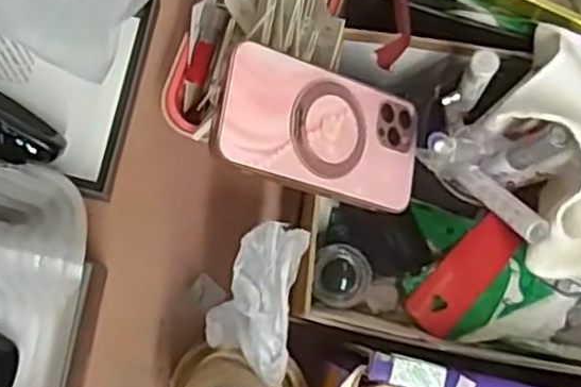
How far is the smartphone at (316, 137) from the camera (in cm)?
46.6
